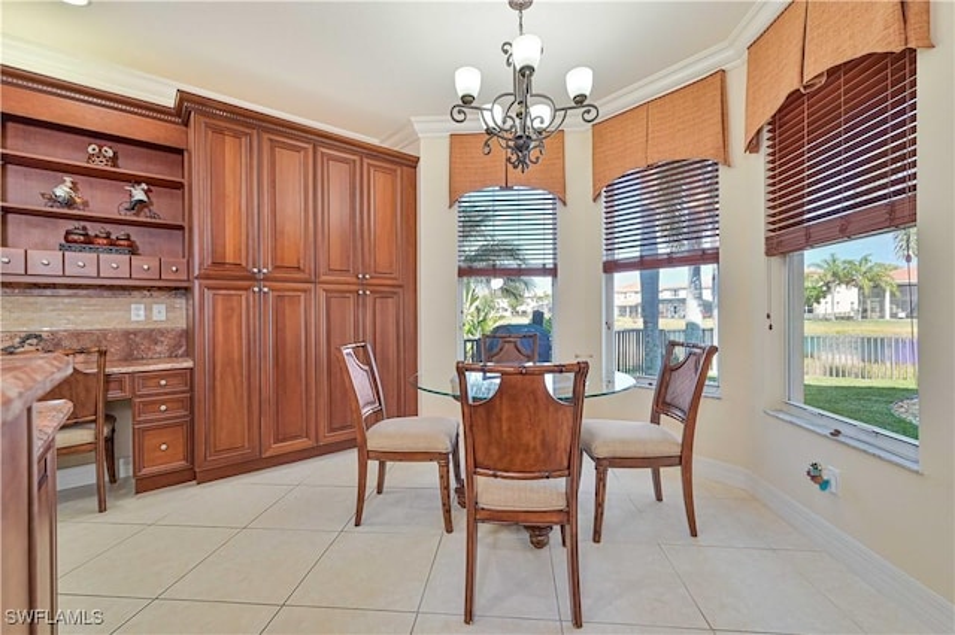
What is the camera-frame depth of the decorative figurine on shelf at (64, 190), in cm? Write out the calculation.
Edges: (45, 204), (78, 184)
Actual span across the line of sight ≈ 22.6 cm
Span in pixels = √((78 - 45)² + (204 - 184)²) = 39 px
Focal length ≈ 420 px
Depth = focal length · actual span / span in pixels = 420 · 22.6 / 39 = 243.4 cm
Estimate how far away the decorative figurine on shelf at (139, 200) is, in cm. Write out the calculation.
Edges: (119, 211), (156, 212)
Actual span across the line of sight ≈ 24.8 cm
Span in pixels = √((156 - 119)² + (212 - 211)²) = 37 px
Depth = focal length · actual span / span in pixels = 420 · 24.8 / 37 = 281.5 cm
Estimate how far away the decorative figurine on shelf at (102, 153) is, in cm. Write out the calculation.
Edges: (86, 153), (117, 157)
Actual span across the line of sight ≈ 19.7 cm
Span in pixels = √((117 - 86)² + (157 - 153)²) = 31 px
Depth = focal length · actual span / span in pixels = 420 · 19.7 / 31 = 266.9 cm
